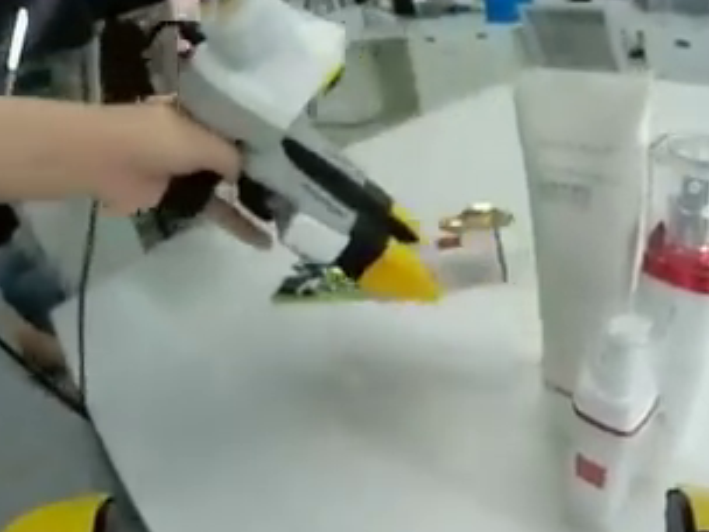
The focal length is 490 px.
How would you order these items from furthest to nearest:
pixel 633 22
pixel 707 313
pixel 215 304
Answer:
pixel 633 22 → pixel 215 304 → pixel 707 313

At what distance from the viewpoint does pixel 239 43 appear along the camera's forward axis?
8.26 inches

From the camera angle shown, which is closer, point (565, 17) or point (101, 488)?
point (101, 488)

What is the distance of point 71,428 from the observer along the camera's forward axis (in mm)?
345

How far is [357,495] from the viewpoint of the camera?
250 millimetres

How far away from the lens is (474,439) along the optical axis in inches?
10.38

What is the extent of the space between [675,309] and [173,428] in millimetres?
323

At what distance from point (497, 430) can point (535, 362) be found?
0.062 m

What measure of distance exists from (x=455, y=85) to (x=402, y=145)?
2292 mm

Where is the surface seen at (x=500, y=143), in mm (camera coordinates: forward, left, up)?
(689, -211, 182)

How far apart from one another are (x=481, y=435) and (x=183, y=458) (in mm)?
195

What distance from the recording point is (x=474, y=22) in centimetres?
284.4

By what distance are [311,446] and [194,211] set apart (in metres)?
0.161

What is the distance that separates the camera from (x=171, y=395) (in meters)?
0.364

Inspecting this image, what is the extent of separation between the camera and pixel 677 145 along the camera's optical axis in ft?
0.489

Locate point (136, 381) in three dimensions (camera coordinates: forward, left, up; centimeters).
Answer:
(39.0, 19.0, -9.7)

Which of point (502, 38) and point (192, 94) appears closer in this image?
point (192, 94)

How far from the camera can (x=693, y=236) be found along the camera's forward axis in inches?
5.79

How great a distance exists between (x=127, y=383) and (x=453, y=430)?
0.281 metres

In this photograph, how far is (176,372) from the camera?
0.388 m

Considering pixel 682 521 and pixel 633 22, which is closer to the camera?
pixel 682 521

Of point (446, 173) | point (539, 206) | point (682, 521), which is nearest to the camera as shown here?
point (682, 521)

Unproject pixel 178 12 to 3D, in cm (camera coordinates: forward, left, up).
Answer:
(81.5, 34.3, 48.2)
